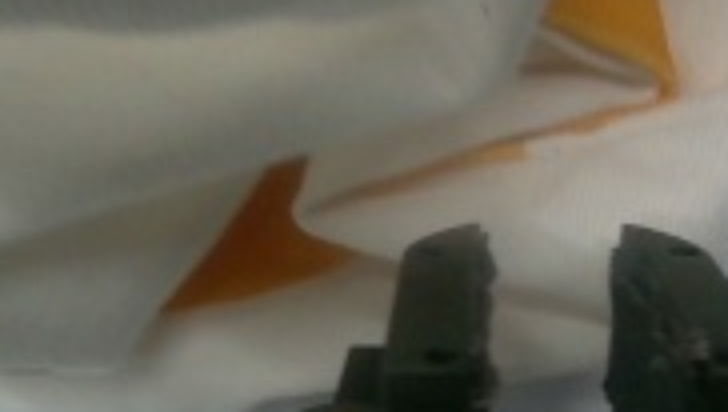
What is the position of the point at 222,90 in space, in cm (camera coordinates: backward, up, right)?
(-8.9, 1.1, -1.4)

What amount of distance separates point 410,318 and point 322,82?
0.088 feet

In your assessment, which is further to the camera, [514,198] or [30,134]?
[514,198]

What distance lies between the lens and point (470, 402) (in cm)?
7.4

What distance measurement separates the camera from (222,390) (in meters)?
0.134

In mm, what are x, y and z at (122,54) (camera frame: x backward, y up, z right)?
(-91, 15, -24)

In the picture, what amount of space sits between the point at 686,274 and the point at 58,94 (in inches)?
2.53

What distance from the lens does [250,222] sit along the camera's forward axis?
0.440 ft

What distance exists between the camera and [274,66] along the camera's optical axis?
3.57 inches

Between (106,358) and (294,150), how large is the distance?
0.129 ft

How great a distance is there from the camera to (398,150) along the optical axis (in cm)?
12.3

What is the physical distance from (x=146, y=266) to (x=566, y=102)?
0.063 metres

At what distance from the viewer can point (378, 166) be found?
12.3 cm

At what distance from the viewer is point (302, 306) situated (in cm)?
13.6

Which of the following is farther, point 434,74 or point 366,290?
point 366,290

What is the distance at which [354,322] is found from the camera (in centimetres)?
13.4

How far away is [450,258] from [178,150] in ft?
0.097

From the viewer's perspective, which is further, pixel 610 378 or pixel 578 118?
pixel 578 118

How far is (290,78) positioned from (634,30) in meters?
0.057

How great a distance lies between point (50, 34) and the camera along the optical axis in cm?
9.2

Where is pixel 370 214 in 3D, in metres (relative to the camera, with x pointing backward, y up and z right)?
(-0.121, -0.001, 0.001)
